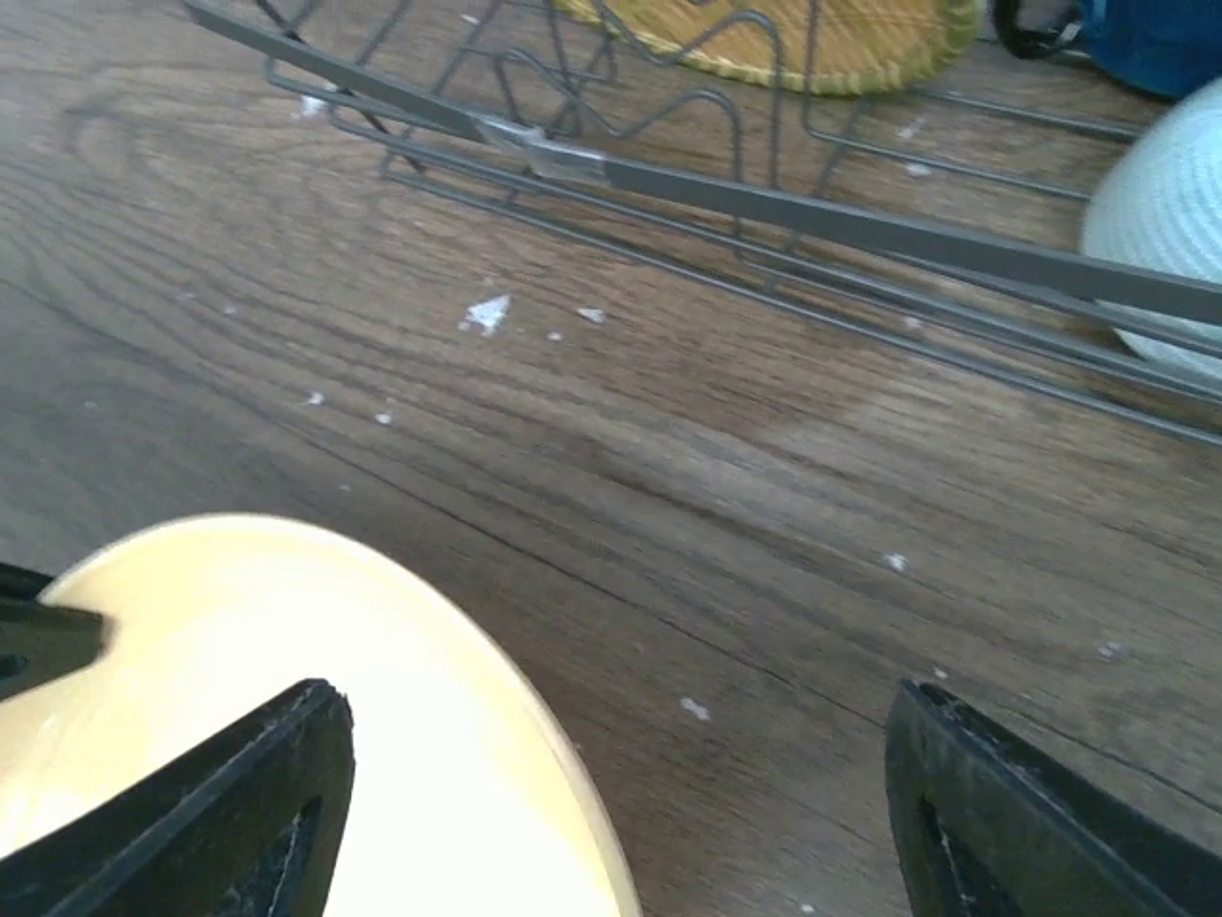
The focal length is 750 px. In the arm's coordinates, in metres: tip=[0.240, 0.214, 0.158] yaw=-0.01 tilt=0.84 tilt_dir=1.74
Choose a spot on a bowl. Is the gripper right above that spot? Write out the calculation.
Bowl: pixel (1165, 230)
Going straight down, the gripper lands at: (709, 747)
Error right in the picture ≈ 0.134 m
Error up in the picture ≈ 0.131 m
Picture right, in the arm's axes = (cos(yaw), sin(yaw)) = (cos(-0.01), sin(-0.01)) = (1.000, -0.010)
Picture up, in the arm's axes = (-sin(yaw), cos(yaw)) = (0.010, 1.000)
Move = error right × picture right + error up × picture up = 0.134 × (1.000, -0.010) + 0.131 × (0.010, 1.000) = (0.135, 0.130) m
Target = tip + move = (0.240, 0.214) + (0.135, 0.130) = (0.375, 0.344) m
Length of the move = √(0.135² + 0.130²) = 0.187 m
Lined up (within 0.02 m)? 0.187 ≥ 0.02, so no
